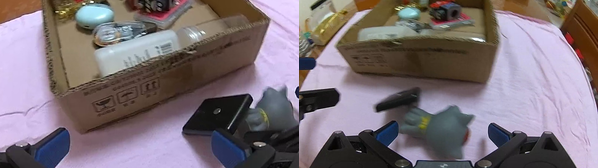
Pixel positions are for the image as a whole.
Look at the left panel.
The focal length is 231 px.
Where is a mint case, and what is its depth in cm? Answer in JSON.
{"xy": [94, 17], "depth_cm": 31.6}
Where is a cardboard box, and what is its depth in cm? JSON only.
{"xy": [174, 66], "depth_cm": 21.8}
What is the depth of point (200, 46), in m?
0.211
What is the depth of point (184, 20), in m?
0.324
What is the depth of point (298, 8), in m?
0.374
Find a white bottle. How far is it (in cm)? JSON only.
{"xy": [137, 51], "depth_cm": 21.4}
